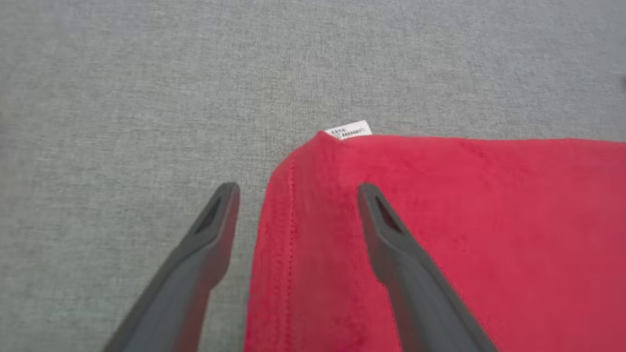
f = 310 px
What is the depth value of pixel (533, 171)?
16.7 cm

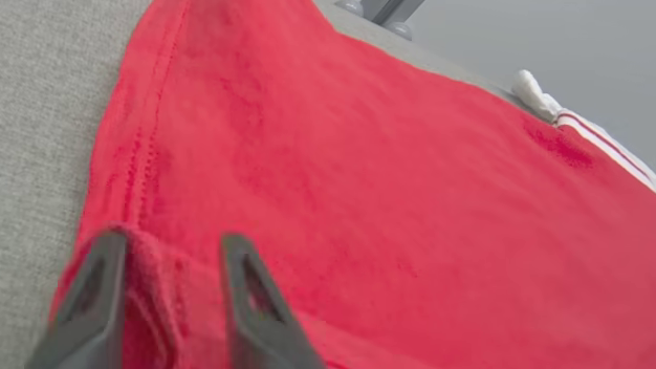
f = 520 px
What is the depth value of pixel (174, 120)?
15.9 cm

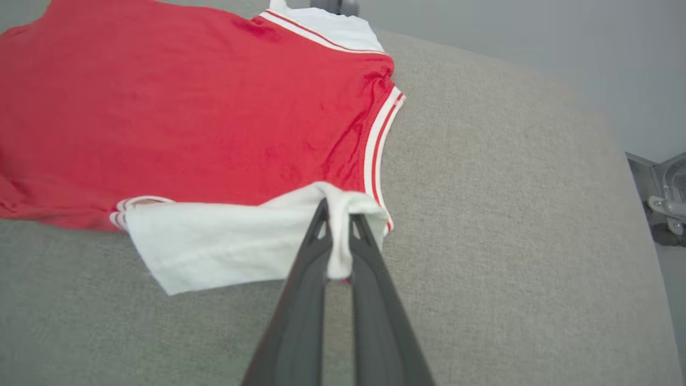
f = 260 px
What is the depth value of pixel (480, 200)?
23.7 cm

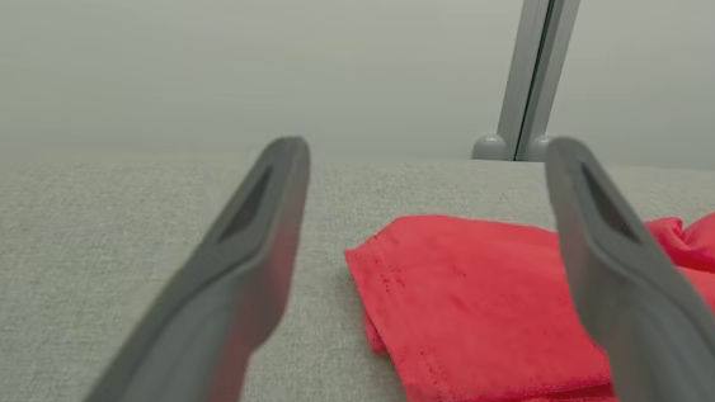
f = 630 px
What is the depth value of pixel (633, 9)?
66.1 cm

